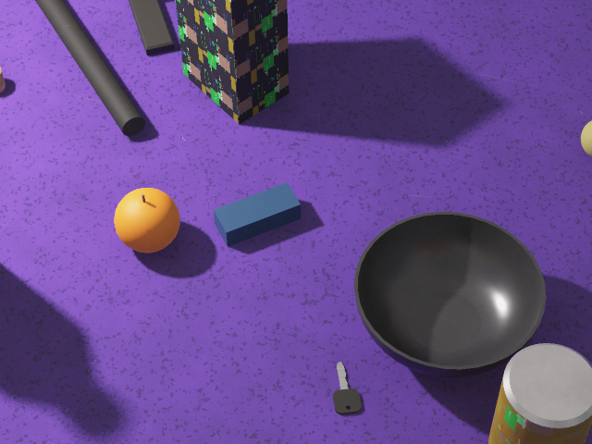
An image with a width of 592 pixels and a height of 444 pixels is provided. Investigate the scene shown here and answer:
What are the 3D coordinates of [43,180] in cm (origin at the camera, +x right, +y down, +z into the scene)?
(-24.4, -4.0, 122.9)

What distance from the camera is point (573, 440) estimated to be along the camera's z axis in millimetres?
965

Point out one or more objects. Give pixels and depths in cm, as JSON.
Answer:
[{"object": "key", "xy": [345, 395], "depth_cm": 107.9}]

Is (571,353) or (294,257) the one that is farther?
(294,257)

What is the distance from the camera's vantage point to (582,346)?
1.110 m

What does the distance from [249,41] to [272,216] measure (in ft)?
0.550

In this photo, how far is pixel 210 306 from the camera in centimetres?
113.8

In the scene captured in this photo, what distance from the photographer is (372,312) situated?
1106 millimetres

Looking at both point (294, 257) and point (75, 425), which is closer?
point (75, 425)

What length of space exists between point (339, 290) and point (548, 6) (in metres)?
0.436

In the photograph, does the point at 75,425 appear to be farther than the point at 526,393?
Yes

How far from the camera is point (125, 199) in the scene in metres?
1.150

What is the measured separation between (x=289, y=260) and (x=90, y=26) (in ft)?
1.232

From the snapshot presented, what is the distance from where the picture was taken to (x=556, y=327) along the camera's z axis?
1121mm

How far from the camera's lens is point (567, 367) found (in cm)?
96.9

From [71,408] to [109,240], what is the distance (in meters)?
0.178

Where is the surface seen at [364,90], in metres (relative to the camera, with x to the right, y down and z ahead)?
(0.070, -0.134, 1.298)

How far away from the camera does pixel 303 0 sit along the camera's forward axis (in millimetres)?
1380
